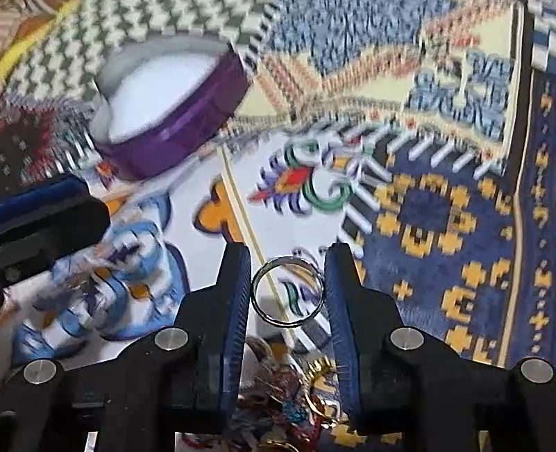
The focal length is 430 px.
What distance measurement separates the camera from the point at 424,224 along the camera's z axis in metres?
0.157

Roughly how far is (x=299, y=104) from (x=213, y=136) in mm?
54

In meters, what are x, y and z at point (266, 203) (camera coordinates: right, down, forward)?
(-0.005, -0.009, 0.178)

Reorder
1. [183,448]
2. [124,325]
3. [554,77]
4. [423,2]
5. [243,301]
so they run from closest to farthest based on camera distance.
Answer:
1. [243,301]
2. [183,448]
3. [124,325]
4. [554,77]
5. [423,2]

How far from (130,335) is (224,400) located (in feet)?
0.310

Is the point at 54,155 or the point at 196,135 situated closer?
the point at 196,135

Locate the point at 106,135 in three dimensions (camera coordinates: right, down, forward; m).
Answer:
(-0.099, -0.050, 0.228)

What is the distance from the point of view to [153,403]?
0.067 m

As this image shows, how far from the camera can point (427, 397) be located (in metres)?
0.066

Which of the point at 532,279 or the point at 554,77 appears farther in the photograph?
the point at 554,77

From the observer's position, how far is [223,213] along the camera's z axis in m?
0.179

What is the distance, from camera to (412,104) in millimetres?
188

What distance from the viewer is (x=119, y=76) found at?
0.256 metres

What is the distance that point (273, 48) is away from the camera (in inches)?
10.49

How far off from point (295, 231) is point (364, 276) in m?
0.033

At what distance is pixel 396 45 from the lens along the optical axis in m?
0.223

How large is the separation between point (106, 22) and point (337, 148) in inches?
9.96

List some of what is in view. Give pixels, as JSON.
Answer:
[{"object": "thin silver ring", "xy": [288, 291]}]
